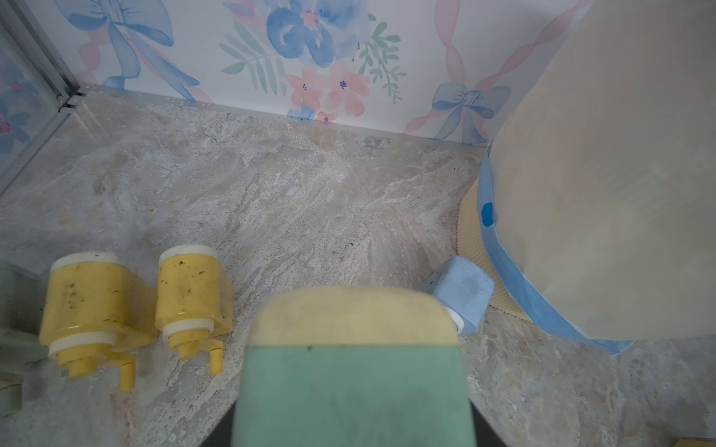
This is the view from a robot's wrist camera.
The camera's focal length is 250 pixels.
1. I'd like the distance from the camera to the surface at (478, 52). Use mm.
405
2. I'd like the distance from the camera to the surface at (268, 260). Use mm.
313
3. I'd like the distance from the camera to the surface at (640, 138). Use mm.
158
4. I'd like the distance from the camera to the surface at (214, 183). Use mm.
354
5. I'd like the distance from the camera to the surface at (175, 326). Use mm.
191
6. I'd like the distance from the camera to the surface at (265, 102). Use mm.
456
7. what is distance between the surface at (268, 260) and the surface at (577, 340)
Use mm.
354
